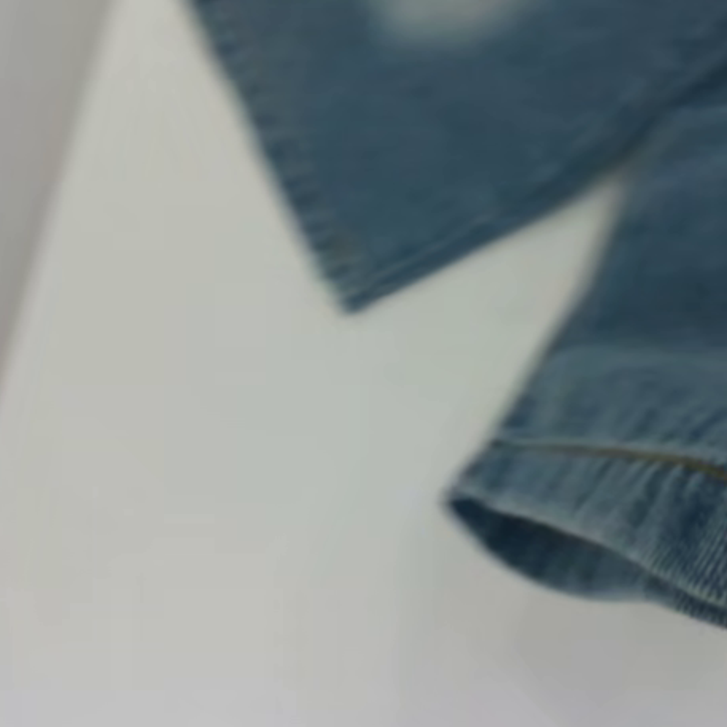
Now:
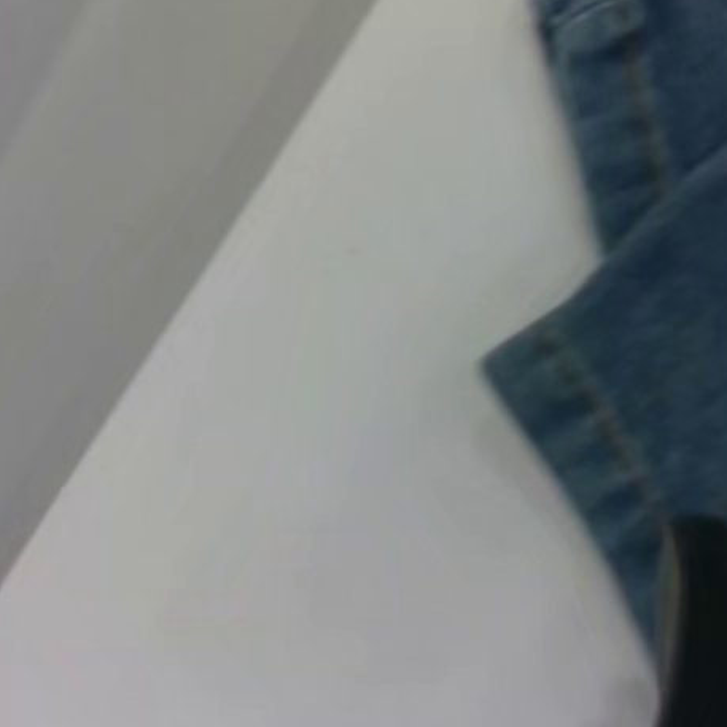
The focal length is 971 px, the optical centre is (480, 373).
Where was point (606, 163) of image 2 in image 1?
[242, 33]
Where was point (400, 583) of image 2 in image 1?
[191, 269]
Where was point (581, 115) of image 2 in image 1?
[227, 14]
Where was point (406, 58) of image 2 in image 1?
[149, 14]
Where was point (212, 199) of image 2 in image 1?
[73, 123]
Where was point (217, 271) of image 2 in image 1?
[81, 157]
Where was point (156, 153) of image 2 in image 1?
[39, 107]
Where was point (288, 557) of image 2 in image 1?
[140, 281]
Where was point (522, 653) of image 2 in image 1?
[248, 275]
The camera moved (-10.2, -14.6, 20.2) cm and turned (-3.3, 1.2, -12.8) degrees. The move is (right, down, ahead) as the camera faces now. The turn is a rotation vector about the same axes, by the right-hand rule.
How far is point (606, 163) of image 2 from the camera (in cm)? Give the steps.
In image 1: (242, 33)
Lens distortion: small
Corrected for the turn = (242, 33) rotated by (3.3, -1.2, 12.8) degrees = (305, -81)
Parallax in x = 305 − 606 = -301 px
Pixels from centre = 305 − 480 = -175 px
Depth = (focal length × move right − pixels from centre × move ahead) / parallax = (971 × (-10.2) − (-175) × 20.2) / (-301) = (-9904.2 − (-3535)) / (-301) = -6369.2 / (-301) = 21.2 cm
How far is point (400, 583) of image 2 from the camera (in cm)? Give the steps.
In image 1: (191, 269)
Lens distortion: small
Corrected for the turn = (191, 269) rotated by (3.3, -1.2, 12.8) degrees = (203, 147)
Parallax in y = 147 − 583 = -436 px
Pixels from centre = 147 − 373 = -226 px
Depth = (focal length × move down − pixels from centre × move ahead) / parallax = (971 × (-14.6) − (-226) × 20.2) / (-436) = (-14176.6 − (-4565.2)) / (-436) = -9611.4 / (-436) = 22.0 cm
